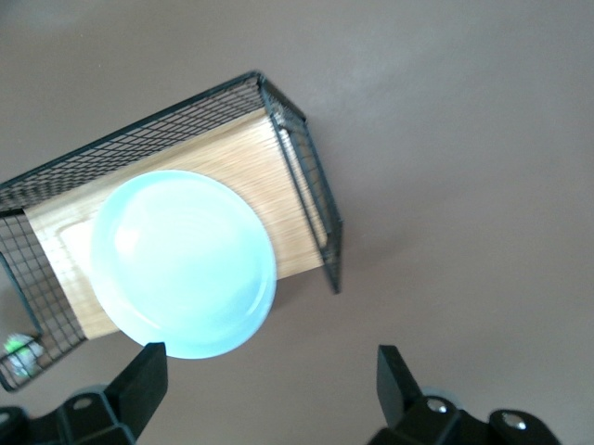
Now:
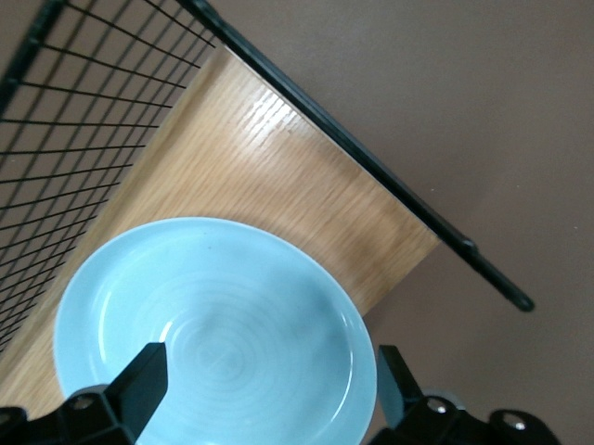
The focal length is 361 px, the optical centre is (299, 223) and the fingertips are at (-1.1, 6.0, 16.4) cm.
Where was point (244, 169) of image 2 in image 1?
[256, 170]
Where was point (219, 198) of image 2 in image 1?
[234, 178]
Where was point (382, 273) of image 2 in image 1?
[298, 262]
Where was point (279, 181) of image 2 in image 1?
[270, 186]
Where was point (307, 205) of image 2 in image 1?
[278, 206]
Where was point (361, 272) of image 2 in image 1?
[288, 255]
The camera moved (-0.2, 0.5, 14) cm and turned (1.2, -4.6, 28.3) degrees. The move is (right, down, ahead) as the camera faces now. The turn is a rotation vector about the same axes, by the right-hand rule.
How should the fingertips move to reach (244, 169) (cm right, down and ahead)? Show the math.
Same point in image 1: (256, 170)
Lens distortion: small
With the camera's turn undone = (256, 170) rotated by (-1.2, 4.6, -28.3) degrees = (266, 197)
Disparity in y = 197 - 169 = 28 px
Pixels from centre = 197 - 223 = -26 px
Depth = (focal length · move down - pixels from centre · move ahead) / disparity = (361 · 0.5 - (-26) · 14) / 28 = (180.5 - (-364)) / 28 = 544.5 / 28 = 19.4 cm
Right of the camera = (x - centre x) · depth / focal length = (244 - 299) · 19.4 / 361 = -3.0 cm
Down from the camera = (y - centre y) · depth / focal length = (169 - 223) · 19.4 / 361 = -2.9 cm
Offset = (right, down, depth) - fingertips = (-3.0, -2.9, 19.4) - (-1.1, 6.0, 16.4) = (-1.9, -8.9, 3.0) cm
Between the fingers? no
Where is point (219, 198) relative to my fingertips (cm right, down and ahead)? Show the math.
Same point in image 1: (234, 178)
Lens distortion: small
With the camera's turn undone = (234, 178) rotated by (-1.2, 4.6, -28.3) degrees = (251, 215)
Disparity in x = 251 - 219 = 32 px
Pixels from centre = 251 - 299 = -48 px
Depth = (focal length · move right - pixels from centre · move ahead) / disparity = (361 · (-0.2) - (-48) · 14) / 32 = (-72.2 - (-672)) / 32 = 599.8 / 32 = 18.7 cm
Right of the camera = (x - centre x) · depth / focal length = (219 - 299) · 18.7 / 361 = -4.1 cm
Down from the camera = (y - centre y) · depth / focal length = (198 - 223) · 18.7 / 361 = -1.3 cm
Offset = (right, down, depth) - fingertips = (-4.1, -1.3, 18.7) - (-1.1, 6.0, 16.4) = (-3.0, -7.3, 2.3) cm
Between the fingers? no
